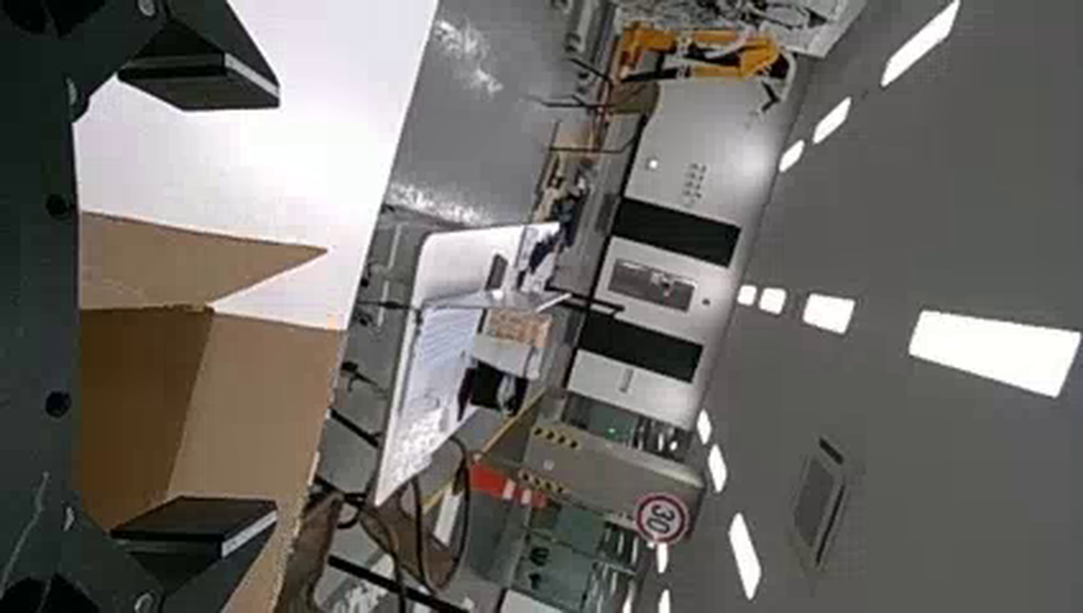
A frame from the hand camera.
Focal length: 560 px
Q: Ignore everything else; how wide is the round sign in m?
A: approx. 0.43 m
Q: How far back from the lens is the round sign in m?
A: approx. 4.71 m
